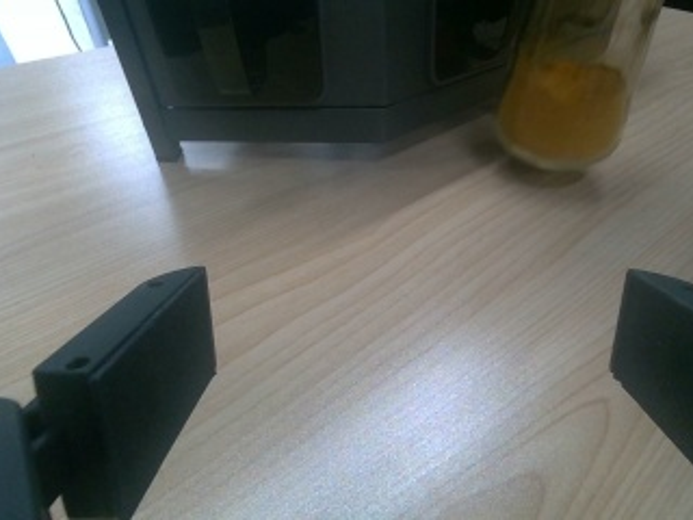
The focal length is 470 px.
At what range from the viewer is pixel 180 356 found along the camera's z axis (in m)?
0.084

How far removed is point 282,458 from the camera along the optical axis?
0.449ft

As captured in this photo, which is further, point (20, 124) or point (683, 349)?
point (20, 124)

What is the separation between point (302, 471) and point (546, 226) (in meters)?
0.154

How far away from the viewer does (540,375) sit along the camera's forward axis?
15.3 cm

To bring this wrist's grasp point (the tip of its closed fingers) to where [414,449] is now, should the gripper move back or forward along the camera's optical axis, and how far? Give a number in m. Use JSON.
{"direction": "forward", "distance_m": 0.024}

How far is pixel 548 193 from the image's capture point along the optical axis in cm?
23.5

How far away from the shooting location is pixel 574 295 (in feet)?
0.593

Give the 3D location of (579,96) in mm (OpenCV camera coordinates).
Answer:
(105, -73, 205)

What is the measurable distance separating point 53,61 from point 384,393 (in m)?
0.421

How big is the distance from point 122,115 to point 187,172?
0.322ft

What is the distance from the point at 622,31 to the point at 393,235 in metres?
0.127

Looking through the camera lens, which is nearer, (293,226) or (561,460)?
(561,460)

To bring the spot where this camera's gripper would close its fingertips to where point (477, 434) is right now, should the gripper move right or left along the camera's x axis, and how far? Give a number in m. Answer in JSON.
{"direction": "right", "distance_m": 0.024}

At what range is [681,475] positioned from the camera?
0.413 feet

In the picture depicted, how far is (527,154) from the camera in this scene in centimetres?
22.7

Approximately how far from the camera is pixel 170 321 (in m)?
0.081

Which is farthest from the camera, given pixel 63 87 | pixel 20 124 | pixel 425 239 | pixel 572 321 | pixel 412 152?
pixel 63 87

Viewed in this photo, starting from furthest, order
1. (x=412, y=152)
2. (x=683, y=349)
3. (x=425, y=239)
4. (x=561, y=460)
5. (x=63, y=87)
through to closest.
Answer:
1. (x=63, y=87)
2. (x=412, y=152)
3. (x=425, y=239)
4. (x=561, y=460)
5. (x=683, y=349)

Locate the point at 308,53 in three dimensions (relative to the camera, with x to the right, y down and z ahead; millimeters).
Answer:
(-17, -95, 218)

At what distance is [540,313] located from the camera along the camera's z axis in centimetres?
17.4

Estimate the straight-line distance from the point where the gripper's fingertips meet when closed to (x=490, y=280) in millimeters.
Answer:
88

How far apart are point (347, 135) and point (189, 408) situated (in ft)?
0.594

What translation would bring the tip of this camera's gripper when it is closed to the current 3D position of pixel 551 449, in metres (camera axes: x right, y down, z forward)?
(0.044, 0.048, 0.021)

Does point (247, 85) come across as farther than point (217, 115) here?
No

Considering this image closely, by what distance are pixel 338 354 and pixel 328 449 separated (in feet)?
0.114

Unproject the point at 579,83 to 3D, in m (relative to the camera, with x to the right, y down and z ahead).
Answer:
(0.103, -0.078, 0.202)
